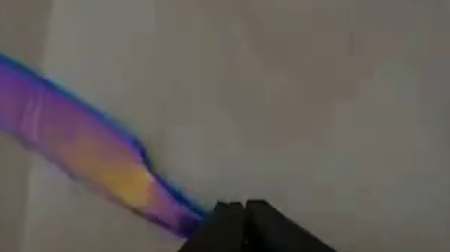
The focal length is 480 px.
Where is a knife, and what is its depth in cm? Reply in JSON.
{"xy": [41, 120], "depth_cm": 14.3}
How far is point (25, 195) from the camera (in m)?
0.146
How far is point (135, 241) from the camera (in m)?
0.142
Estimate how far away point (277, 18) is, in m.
0.152
